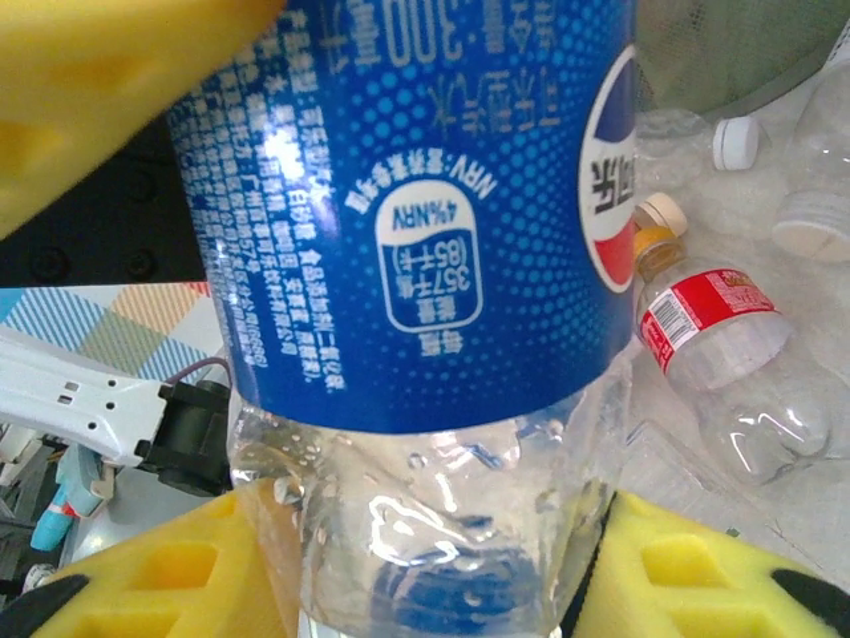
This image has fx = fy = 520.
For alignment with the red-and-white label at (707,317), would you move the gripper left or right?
right

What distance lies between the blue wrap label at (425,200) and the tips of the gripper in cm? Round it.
6

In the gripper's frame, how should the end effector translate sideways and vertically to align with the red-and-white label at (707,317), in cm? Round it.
right 14, then down 4

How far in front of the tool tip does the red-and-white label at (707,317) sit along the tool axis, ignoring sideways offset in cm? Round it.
16

